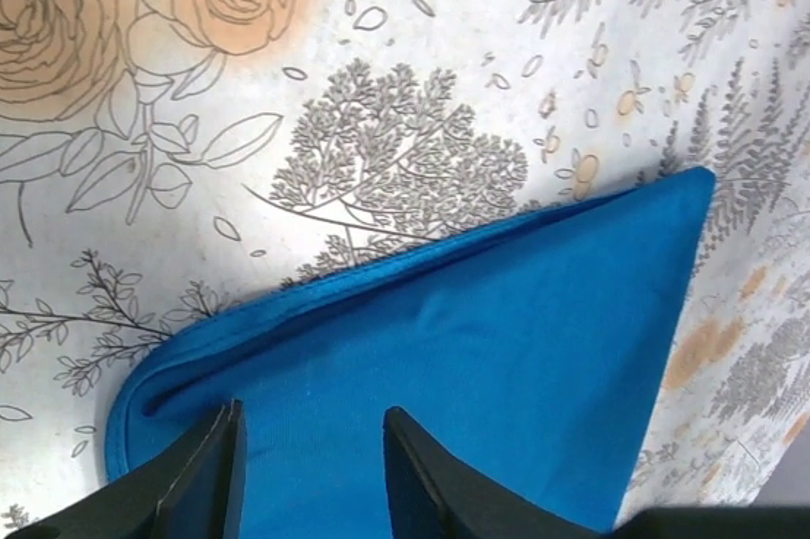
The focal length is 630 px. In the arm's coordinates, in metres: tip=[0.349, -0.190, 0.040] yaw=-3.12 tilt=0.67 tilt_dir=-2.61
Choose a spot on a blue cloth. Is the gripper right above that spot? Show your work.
Blue cloth: pixel (499, 330)
Going straight down, the gripper lands at: (259, 365)
Error right in the picture: about 0.094 m
Error up in the picture: about -0.021 m, ignoring height (the point only appears above the landing spot because of the viewpoint)
Picture right, in the arm's axes = (cos(yaw), sin(yaw)) = (cos(-3.12), sin(-3.12)) = (-1.000, -0.022)
Picture up, in the arm's axes = (-sin(yaw), cos(yaw)) = (0.022, -1.000)
Move = error right * picture right + error up * picture up = 0.094 * (-1.000, -0.022) + (-0.021) * (0.022, -1.000) = (-0.094, 0.019) m
Goal = tip + move = (0.349, -0.190) + (-0.094, 0.019) = (0.255, -0.171) m
Length of the move = sqrt((-0.094)^2 + 0.019^2) = 0.096 m
Lined up (within 0.02 m)? 0.096 >= 0.02, so no
